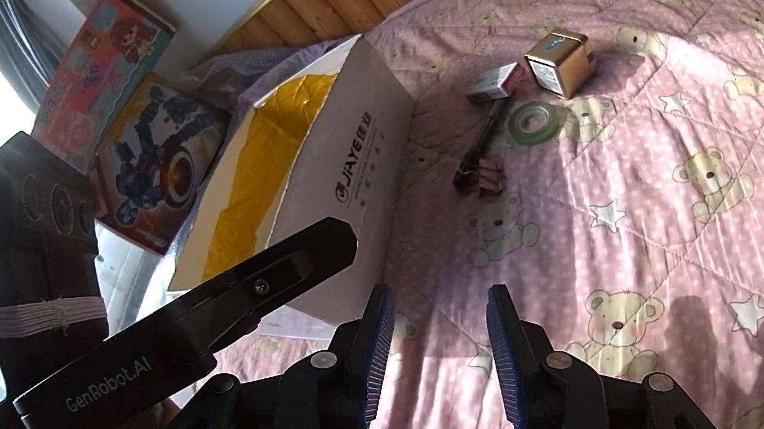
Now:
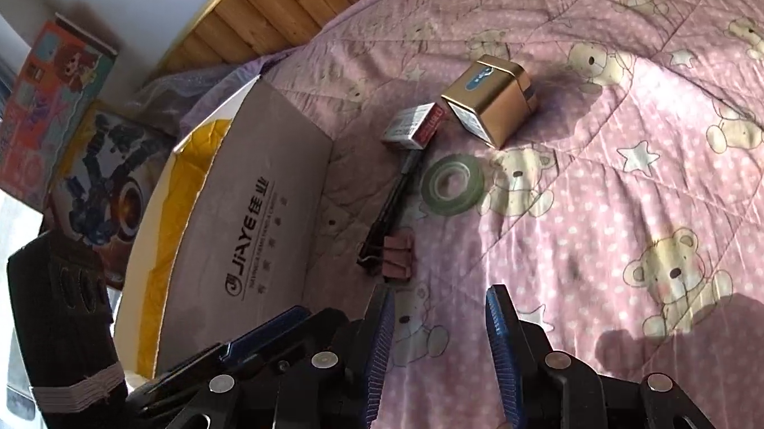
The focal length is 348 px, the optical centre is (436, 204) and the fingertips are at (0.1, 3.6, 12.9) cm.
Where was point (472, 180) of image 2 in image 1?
[550, 118]
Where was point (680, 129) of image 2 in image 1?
[704, 85]
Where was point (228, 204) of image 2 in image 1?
[341, 127]
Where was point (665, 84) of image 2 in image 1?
[691, 53]
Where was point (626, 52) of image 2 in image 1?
[662, 32]
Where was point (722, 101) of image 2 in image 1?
[734, 65]
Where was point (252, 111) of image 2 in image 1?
[357, 60]
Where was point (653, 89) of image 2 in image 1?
[683, 58]
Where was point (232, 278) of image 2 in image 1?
[341, 187]
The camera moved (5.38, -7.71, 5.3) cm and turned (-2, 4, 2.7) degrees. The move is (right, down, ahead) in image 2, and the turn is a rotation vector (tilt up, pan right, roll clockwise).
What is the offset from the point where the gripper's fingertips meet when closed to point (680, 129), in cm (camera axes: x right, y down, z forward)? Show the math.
Match in image 1: (704, 85)
Lens distortion: too large to triangulate
Depth by eye ≈ 19.4 cm
Right of the camera ≈ 17.0 cm
Down from the camera ≈ -5.2 cm
From the fingertips = (right, down, depth) − fingertips = (17.0, -5.2, 19.4) − (0.1, 3.6, 12.9) = (16.9, -8.8, 6.5) cm
Between the fingers? no
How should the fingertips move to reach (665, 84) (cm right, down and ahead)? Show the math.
Match in image 1: (691, 53)
Lens distortion: too large to triangulate
Depth by eye ≈ 20.2 cm
Right of the camera ≈ 16.7 cm
Down from the camera ≈ -8.8 cm
From the fingertips = (right, down, depth) − fingertips = (16.7, -8.8, 20.2) − (0.1, 3.6, 12.9) = (16.6, -12.4, 7.3) cm
Between the fingers? no
